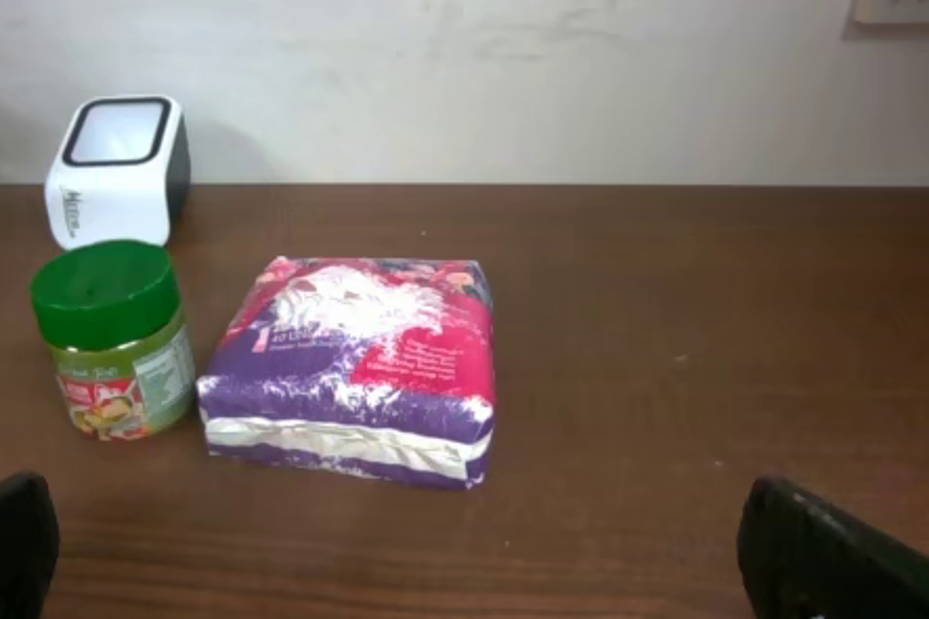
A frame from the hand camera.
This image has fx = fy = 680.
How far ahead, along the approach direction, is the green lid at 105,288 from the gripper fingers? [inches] Estimated 8 in.
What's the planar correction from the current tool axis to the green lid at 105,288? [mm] Move the gripper 132 mm to the left and 70 mm down.
